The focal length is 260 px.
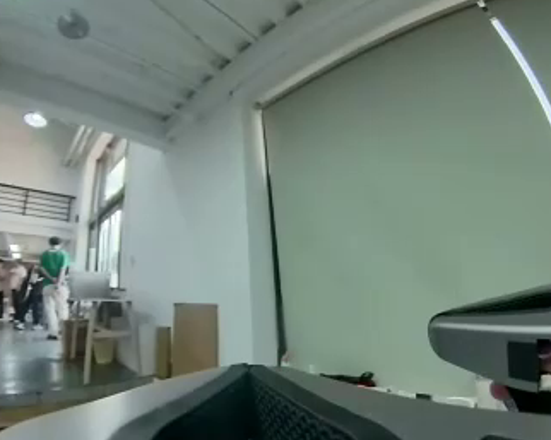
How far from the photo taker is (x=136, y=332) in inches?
81.25

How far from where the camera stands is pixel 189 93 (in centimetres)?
225.9

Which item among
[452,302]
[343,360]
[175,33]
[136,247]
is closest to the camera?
[452,302]

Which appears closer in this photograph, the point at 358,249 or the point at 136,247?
the point at 358,249

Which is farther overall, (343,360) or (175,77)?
(175,77)

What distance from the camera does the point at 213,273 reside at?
1854mm

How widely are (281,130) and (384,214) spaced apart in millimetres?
1019

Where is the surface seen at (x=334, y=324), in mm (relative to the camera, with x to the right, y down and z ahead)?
(361, 619, 1471)

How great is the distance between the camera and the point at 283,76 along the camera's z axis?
72.55 inches

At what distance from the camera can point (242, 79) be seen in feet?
6.32

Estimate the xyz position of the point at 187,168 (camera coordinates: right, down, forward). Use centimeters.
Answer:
(-81.4, -48.9, 231.1)

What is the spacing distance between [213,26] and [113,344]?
329.6 cm

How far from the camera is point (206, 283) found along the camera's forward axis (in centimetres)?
189.5

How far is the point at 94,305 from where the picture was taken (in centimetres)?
183.1

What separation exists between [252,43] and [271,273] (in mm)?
1754

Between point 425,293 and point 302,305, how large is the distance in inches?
29.71

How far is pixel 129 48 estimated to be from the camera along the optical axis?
1.63 meters

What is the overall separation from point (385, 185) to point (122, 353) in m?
2.97

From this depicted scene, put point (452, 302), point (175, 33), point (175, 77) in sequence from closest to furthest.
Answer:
point (452, 302) < point (175, 33) < point (175, 77)

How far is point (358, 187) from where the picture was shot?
151.0 centimetres

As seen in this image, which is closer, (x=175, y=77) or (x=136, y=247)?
(x=175, y=77)

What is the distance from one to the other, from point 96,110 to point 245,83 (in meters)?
1.39

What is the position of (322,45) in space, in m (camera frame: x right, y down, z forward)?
(0.342, -1.197, 1.612)
